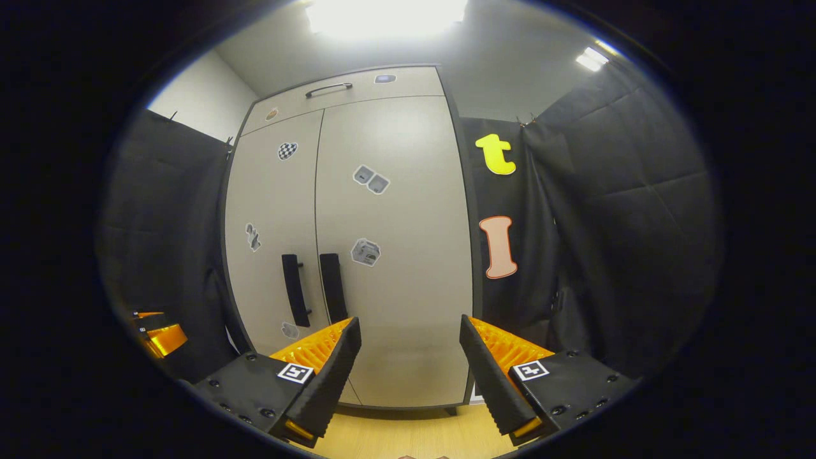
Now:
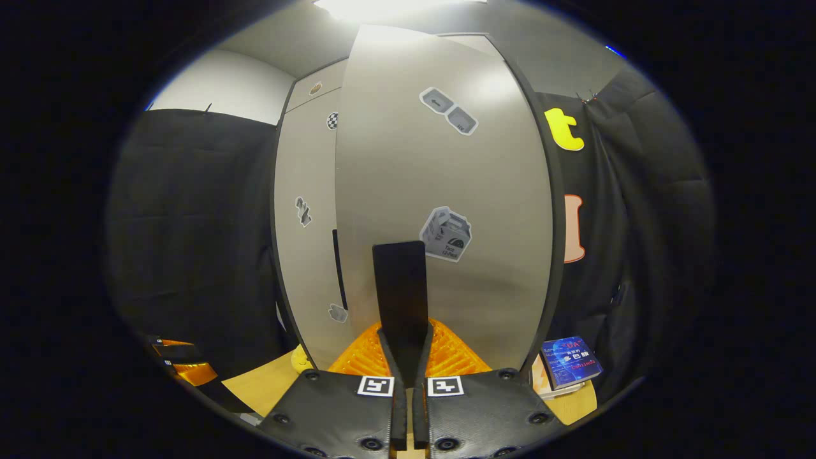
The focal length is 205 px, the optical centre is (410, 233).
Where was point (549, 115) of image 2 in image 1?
[483, 143]
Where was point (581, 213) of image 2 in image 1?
[511, 232]
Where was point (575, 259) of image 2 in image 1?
[508, 273]
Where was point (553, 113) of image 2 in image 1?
[488, 140]
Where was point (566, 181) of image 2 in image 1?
[491, 205]
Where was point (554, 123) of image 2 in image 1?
[488, 150]
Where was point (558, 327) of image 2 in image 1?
hidden
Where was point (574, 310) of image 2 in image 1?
[515, 319]
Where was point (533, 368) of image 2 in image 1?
hidden
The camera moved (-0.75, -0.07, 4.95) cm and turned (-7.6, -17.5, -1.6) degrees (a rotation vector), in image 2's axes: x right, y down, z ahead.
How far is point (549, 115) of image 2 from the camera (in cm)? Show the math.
Match in image 1: (483, 143)
Lens distortion: too large to triangulate
Depth by eye: about 66.8 cm
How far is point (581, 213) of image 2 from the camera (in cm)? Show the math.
Match in image 1: (511, 232)
Lens distortion: too large to triangulate
Depth by eye: about 65.0 cm
